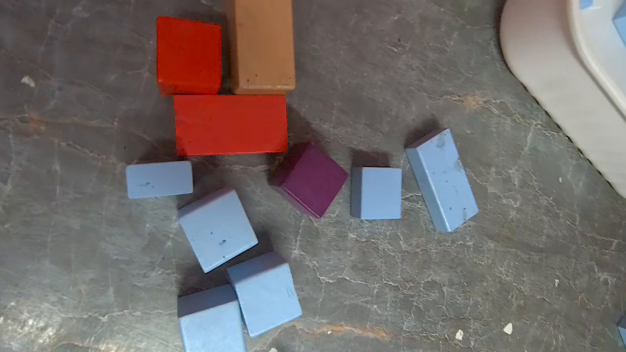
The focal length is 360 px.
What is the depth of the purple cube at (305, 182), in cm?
18.9
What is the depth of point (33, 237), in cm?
17.9
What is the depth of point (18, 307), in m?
0.178
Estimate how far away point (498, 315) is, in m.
0.282
